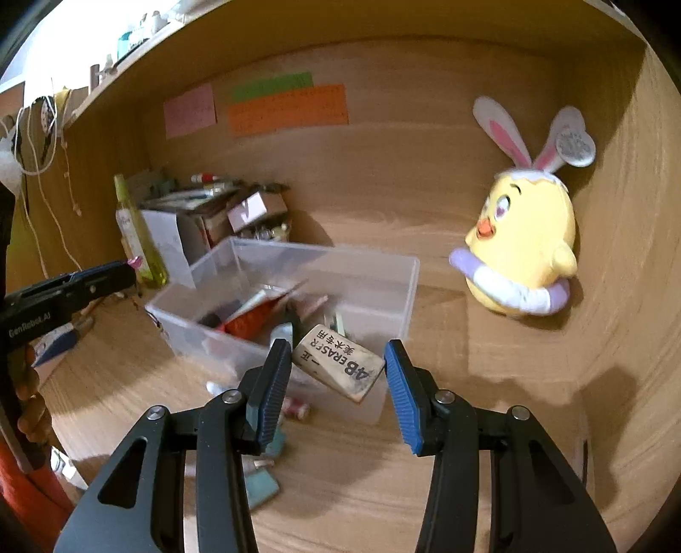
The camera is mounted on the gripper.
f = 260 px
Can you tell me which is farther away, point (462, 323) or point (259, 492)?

point (462, 323)

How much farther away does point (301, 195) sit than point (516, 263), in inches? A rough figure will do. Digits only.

8

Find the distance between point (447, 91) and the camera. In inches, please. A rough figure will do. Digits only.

10

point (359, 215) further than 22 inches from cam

nope

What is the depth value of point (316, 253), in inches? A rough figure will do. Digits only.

12

